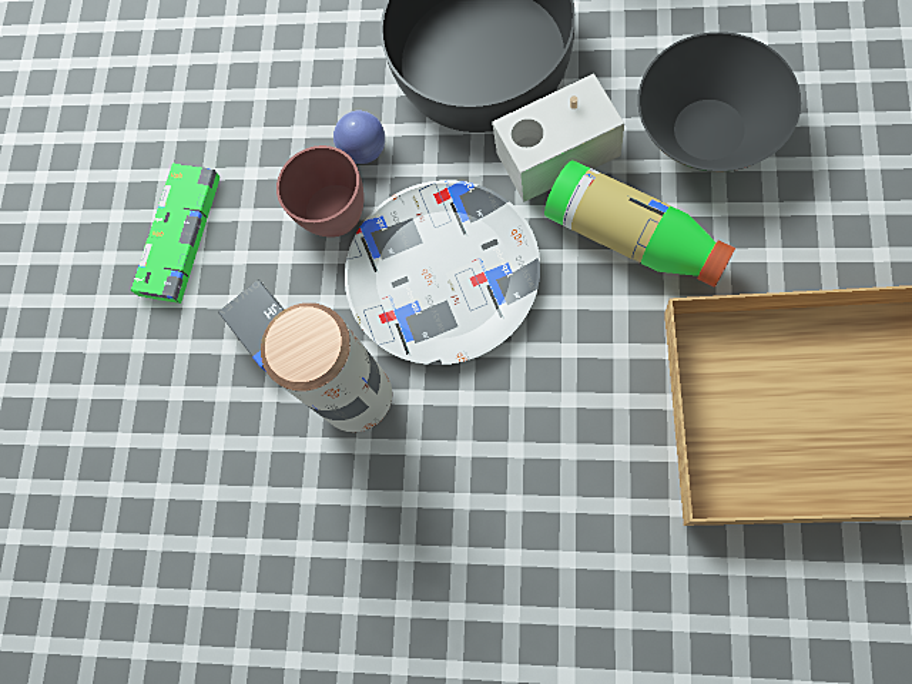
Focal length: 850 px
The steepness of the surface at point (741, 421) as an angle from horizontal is 0°.
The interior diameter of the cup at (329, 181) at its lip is 5.8 cm.
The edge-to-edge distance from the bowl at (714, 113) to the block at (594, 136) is 1.2 cm.
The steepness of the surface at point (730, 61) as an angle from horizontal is 54°.
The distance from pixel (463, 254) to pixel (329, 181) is 12.3 cm.
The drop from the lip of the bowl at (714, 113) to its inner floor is 4.0 cm.
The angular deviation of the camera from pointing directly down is 18°.
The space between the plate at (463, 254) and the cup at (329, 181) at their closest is 0.5 cm.
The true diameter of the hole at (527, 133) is 2.3 cm.
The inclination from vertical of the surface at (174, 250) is 90°.
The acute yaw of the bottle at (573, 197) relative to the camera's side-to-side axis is 31°.
